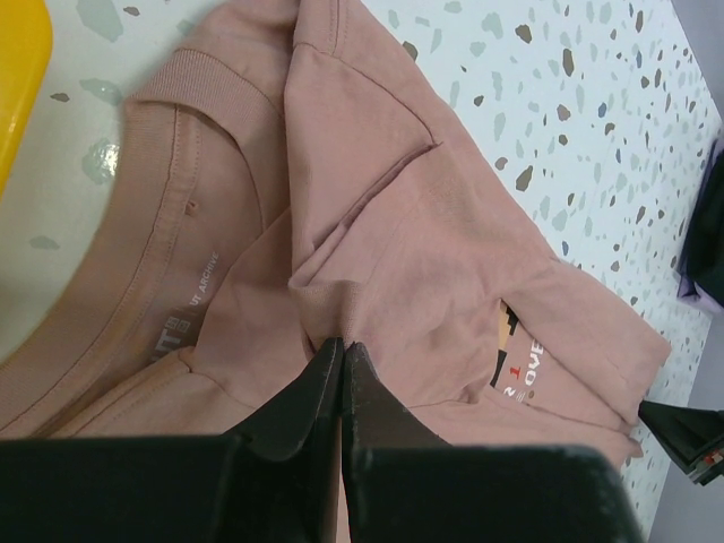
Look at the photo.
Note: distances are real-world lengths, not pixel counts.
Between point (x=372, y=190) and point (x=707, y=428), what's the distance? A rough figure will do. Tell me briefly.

20 inches or so.

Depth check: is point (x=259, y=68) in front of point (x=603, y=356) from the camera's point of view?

yes

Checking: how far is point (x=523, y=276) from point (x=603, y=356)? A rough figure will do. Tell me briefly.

About 7 inches apart.

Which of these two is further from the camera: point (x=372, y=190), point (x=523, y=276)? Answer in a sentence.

That would be point (x=523, y=276).

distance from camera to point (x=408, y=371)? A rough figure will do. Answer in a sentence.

It's 11 inches away.

